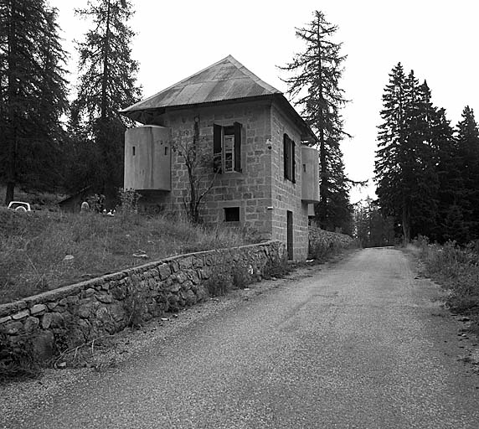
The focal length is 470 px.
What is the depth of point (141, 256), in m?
8.30
